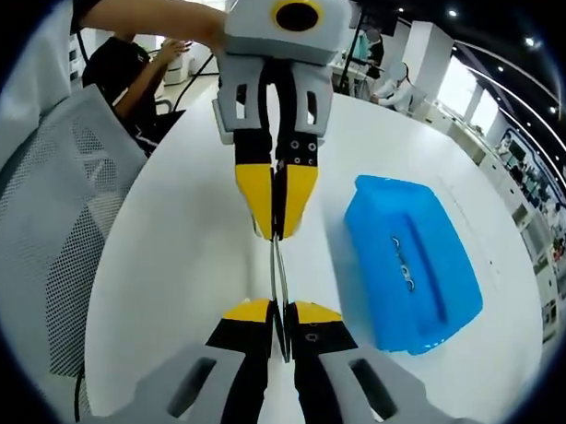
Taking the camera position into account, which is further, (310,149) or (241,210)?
(241,210)

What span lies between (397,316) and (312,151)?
0.435 ft

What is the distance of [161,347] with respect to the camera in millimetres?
101

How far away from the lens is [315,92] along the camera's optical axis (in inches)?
4.54

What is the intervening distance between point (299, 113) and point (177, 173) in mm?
181

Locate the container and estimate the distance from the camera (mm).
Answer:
[439, 293], 156 mm

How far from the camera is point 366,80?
1678mm

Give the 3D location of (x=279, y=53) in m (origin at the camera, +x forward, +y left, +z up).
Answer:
(0.099, 0.002, 0.105)

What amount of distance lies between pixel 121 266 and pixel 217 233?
4.17 inches

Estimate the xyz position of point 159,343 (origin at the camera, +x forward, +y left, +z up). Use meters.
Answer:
(0.102, 0.096, -0.101)

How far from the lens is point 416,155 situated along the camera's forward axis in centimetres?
38.6

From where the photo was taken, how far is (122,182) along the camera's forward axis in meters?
0.204

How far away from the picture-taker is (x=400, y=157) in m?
0.351

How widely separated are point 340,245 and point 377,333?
0.094m

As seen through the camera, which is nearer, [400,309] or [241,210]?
[400,309]

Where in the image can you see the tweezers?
[277, 265]

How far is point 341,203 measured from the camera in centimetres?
22.8

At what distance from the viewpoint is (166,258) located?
15.0 centimetres

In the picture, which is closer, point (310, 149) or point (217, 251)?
point (310, 149)
